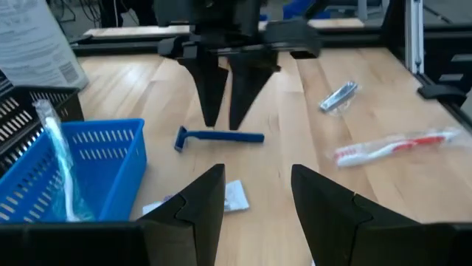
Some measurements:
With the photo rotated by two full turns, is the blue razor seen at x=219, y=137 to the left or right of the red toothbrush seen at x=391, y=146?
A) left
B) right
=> A
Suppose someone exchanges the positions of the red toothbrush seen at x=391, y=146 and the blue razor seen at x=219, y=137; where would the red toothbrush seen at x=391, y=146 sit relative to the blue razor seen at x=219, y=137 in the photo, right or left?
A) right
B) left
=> B
